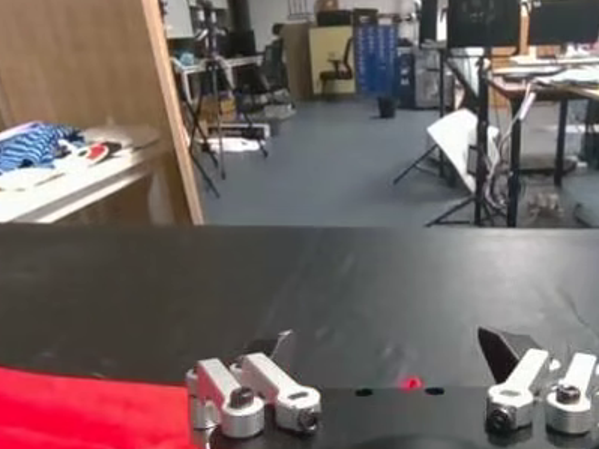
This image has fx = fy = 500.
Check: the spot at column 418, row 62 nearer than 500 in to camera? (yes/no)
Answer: Yes.
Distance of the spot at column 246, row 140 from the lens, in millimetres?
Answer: 4798 mm.
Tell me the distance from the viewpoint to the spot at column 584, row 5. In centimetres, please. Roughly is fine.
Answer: 327 cm.
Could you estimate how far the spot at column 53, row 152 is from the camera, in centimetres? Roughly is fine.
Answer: 105 cm.
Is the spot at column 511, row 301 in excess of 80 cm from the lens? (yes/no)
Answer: No.
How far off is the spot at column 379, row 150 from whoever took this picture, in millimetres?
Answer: 4253 mm.
